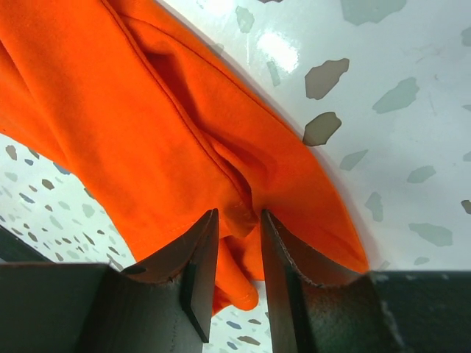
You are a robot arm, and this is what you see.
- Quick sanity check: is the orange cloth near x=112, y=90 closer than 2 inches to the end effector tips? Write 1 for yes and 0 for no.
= 0
